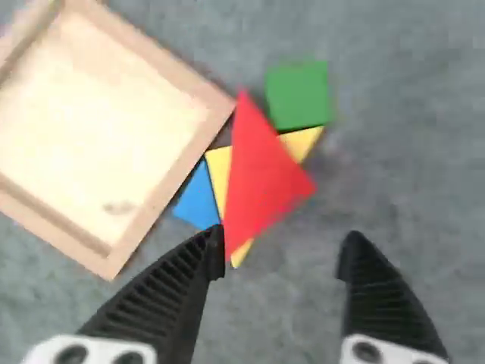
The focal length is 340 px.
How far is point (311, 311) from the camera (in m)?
0.22
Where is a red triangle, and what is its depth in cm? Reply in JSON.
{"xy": [261, 171], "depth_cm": 20.3}
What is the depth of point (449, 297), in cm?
22.7
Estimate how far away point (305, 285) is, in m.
0.22
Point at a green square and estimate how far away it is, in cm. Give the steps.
Position in the image: (297, 94)
Edge pixels: (294, 63), (302, 129)
Size in pixels = √((302 − 294)² + (129 − 63)²) = 66 px
Physical size ≈ 4.3 cm
Distance = focal length × physical size / size in pixels = 340 × 4.3 / 66 = 22.2 cm
